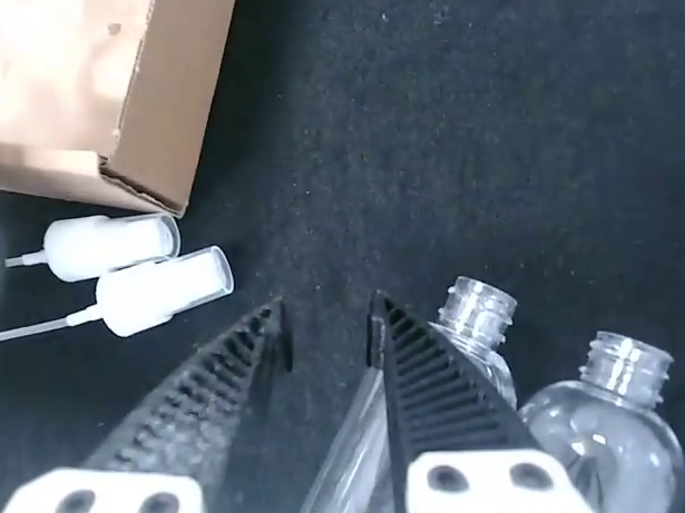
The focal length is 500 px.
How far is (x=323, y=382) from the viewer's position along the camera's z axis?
0.679 feet

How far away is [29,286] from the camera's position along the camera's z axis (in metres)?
0.229

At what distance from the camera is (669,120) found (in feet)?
0.652

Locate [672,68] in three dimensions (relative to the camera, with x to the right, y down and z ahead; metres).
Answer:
(0.131, -0.075, 0.202)

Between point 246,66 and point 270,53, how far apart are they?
12 millimetres

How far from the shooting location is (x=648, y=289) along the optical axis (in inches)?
7.49

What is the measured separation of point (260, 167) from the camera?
0.746 ft

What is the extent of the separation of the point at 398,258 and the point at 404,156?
0.147 ft

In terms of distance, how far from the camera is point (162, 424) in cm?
9.2

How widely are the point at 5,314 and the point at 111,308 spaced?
72mm

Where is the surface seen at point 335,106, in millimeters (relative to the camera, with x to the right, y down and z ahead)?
(-3, -68, 227)

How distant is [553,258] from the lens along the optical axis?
7.86 inches

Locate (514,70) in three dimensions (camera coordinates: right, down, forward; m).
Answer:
(0.073, -0.079, 0.215)

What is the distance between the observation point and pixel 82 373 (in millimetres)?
221

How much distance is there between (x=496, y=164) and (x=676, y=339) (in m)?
0.092

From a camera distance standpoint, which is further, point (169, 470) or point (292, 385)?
point (292, 385)

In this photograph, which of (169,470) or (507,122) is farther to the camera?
(507,122)

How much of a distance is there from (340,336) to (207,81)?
12.6cm

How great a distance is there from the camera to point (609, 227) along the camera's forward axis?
19.6 centimetres

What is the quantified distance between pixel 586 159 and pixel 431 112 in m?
0.065
